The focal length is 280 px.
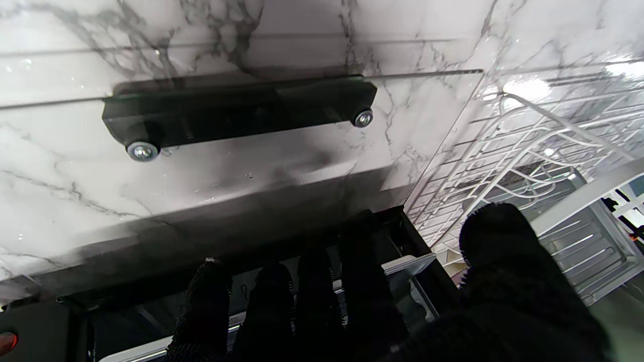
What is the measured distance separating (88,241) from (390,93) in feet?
0.716

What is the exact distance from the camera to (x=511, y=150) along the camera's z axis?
32.2 centimetres

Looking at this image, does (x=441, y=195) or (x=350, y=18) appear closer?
(x=350, y=18)

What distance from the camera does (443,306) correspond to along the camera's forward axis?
0.214 metres

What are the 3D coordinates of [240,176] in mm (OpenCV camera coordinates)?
(-50, -5, 185)

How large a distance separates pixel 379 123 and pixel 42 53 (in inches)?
6.98

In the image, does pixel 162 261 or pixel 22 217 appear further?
pixel 162 261

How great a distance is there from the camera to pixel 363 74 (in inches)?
6.31

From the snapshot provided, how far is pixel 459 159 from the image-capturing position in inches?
11.42

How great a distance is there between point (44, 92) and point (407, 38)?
0.566 feet

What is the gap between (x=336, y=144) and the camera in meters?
0.198

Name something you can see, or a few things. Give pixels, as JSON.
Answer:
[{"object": "wire rack", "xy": [528, 151]}]

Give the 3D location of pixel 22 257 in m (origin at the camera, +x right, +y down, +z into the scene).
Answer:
(-0.180, 0.045, 0.165)

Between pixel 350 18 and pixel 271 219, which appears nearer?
pixel 350 18

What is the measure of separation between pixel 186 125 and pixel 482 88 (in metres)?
0.216

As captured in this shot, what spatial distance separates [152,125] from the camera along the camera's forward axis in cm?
10.9

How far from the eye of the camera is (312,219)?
0.265 meters

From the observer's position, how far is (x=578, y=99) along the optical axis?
0.292m
